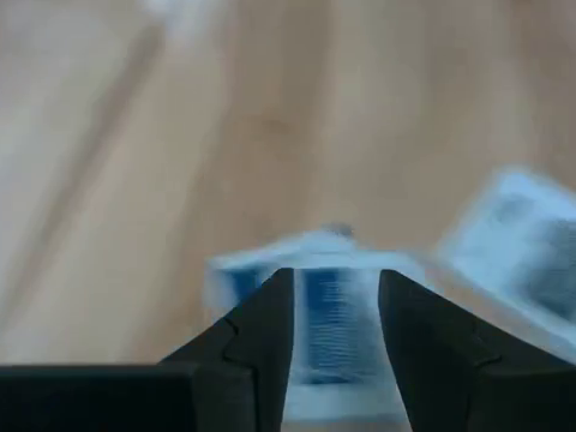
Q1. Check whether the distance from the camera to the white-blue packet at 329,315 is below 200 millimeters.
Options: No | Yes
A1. Yes

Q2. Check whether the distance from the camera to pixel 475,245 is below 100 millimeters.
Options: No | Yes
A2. No

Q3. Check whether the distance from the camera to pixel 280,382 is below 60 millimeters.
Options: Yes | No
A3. No

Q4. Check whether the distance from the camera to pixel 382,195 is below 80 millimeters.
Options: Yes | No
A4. No

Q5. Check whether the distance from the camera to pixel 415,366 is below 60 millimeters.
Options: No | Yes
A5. No

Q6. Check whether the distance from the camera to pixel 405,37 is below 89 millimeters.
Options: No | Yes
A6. No

